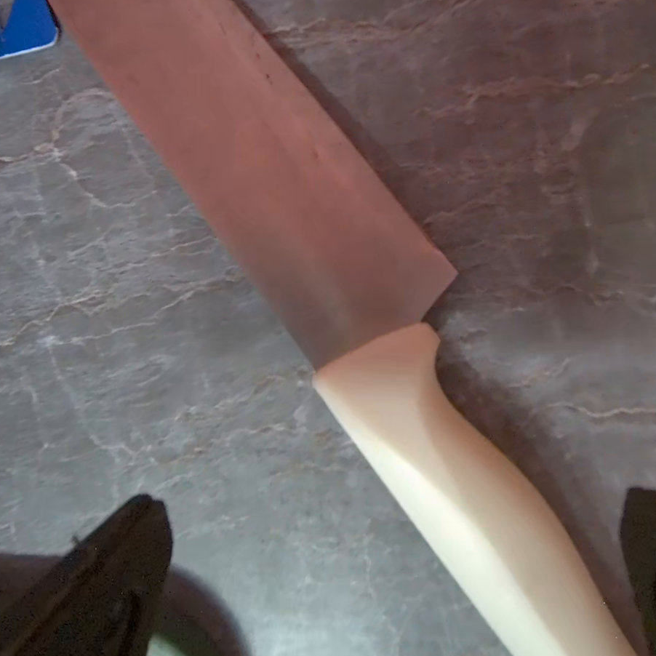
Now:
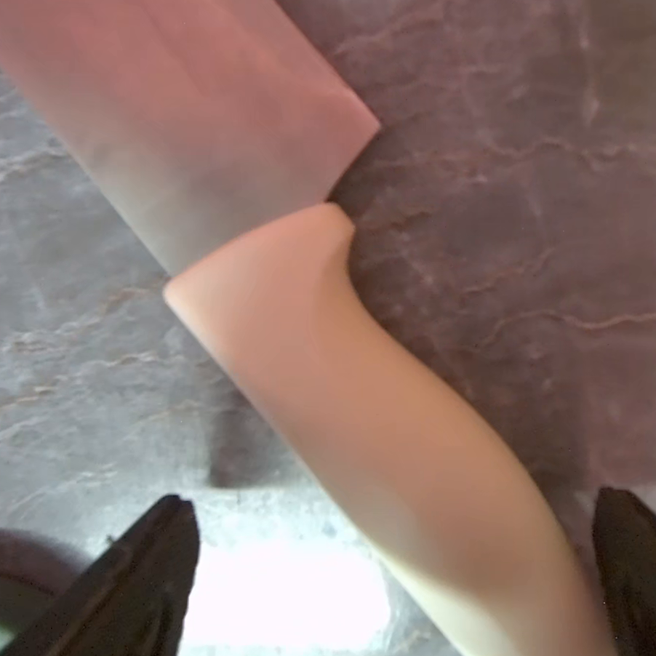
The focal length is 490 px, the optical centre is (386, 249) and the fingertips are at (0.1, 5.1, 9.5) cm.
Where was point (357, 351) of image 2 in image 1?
[444, 423]
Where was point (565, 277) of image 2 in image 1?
[578, 379]
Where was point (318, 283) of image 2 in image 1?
[421, 374]
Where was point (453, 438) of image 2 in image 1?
[508, 490]
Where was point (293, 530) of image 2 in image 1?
[378, 568]
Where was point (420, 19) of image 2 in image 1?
[480, 203]
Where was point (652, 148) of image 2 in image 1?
[634, 293]
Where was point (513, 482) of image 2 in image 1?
[548, 524]
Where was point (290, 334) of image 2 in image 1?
[401, 413]
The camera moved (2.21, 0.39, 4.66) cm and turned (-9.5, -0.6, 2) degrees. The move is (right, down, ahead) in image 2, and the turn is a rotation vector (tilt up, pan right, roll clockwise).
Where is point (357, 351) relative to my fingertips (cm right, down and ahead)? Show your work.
Match in image 1: (444, 423)
Lens distortion: small
Corrected for the turn = (444, 423) rotated by (9.5, 0.6, -2) degrees = (451, 334)
Parallax in x = 451 − 357 = 94 px
Pixels from centre = 451 − 386 = 65 px
Depth = (focal length × move right − pixels from centre × move ahead) / parallax = (490 × 2.21 − 65 × 4.66) / 94 = (1082.9 − 302.9) / 94 = 780 / 94 = 8.3 cm
Right of the camera = (x − centre x) × depth / focal length = (357 − 386) × 8.3 / 490 = -0.5 cm
Down from the camera = (y − centre y) × depth / focal length = (351 − 249) × 8.3 / 490 = 1.7 cm
Offset = (right, down, depth) − fingertips = (-0.5, 1.7, 8.3) − (0.1, 5.1, 9.5) = (-0.6, -3.4, -1.2) cm
Is that point where the fingertips would close? no
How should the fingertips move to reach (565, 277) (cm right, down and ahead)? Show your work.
Match in image 1: (578, 379)
Lens distortion: small
Corrected for the turn = (578, 379) rotated by (9.5, 0.6, -2) degrees = (581, 289)
Parallax in x = 581 − 565 = 16 px
Pixels from centre = 581 − 386 = 195 px
Depth = (focal length × move right − pixels from centre × move ahead) / parallax = (490 × 2.21 − 195 × 4.66) / 16 = (1082.9 − 908.7) / 16 = 174.2 / 16 = 10.9 cm
Right of the camera = (x − centre x) × depth / focal length = (565 − 386) × 10.9 / 490 = 4.0 cm
Down from the camera = (y − centre y) × depth / focal length = (277 − 249) × 10.9 / 490 = 0.6 cm
Offset = (right, down, depth) − fingertips = (4.0, 0.6, 10.9) − (0.1, 5.1, 9.5) = (3.9, -4.5, 1.4) cm
Is that point where the fingertips would close? no
